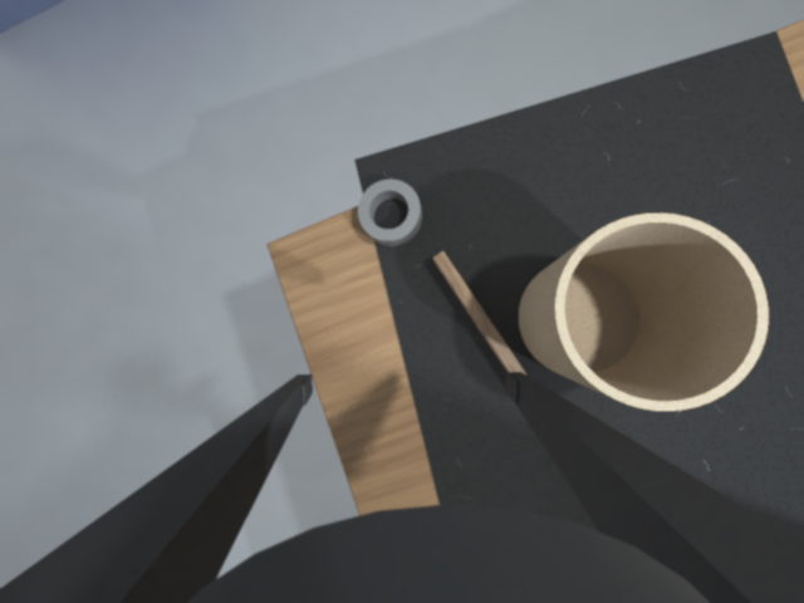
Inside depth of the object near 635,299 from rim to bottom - 11.2 centimetres
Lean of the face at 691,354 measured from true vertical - 1 deg
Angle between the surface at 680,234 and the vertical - 0 deg
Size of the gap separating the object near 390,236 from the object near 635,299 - 10.0 centimetres
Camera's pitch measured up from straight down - 8 deg
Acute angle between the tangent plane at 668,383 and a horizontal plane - 89 deg
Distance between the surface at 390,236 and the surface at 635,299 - 19.5 centimetres
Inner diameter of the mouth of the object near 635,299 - 8.8 centimetres
